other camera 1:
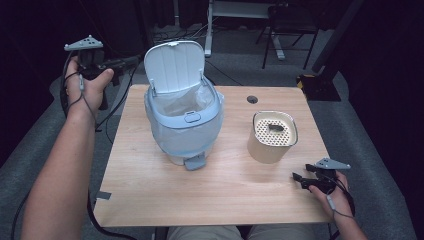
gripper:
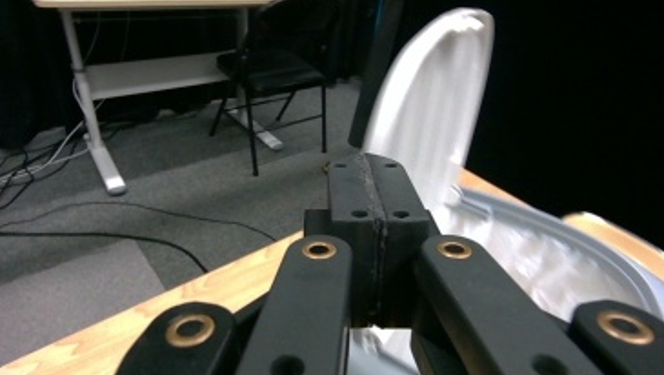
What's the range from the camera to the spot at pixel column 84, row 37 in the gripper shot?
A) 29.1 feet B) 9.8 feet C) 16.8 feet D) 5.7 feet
D
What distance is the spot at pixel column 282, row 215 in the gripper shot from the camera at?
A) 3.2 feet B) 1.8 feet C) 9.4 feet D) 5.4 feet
D
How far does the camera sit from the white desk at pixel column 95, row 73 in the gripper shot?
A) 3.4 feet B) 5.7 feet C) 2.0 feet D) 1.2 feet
B
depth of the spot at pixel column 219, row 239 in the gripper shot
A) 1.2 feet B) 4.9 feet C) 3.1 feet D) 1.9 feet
B
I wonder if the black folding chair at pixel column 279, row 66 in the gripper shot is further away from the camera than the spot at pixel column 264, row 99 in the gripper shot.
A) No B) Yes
A
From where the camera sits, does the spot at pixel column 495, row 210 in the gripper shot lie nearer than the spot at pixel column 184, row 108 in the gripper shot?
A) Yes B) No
A
